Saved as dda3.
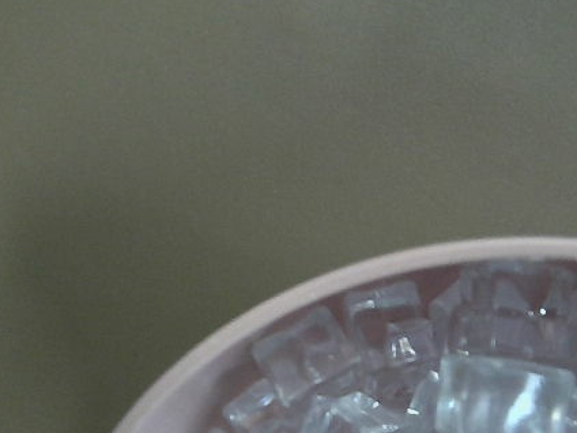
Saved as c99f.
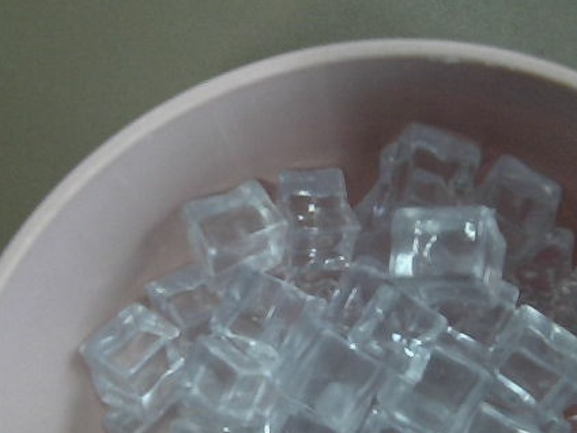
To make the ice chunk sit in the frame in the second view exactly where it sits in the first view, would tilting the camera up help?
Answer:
yes
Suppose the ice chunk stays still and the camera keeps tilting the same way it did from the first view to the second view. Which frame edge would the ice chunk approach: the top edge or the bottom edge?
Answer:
the top edge
